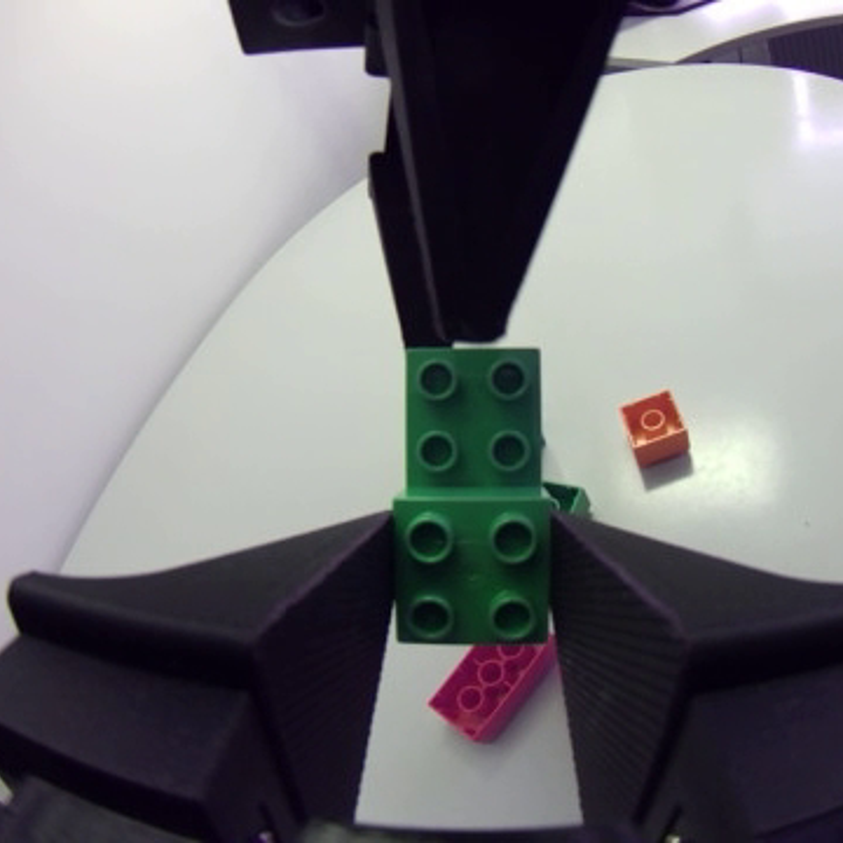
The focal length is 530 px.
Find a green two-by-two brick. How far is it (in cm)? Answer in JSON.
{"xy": [474, 506], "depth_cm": 10.3}
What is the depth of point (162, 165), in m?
0.645
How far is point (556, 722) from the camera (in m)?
0.209
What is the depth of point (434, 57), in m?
0.078
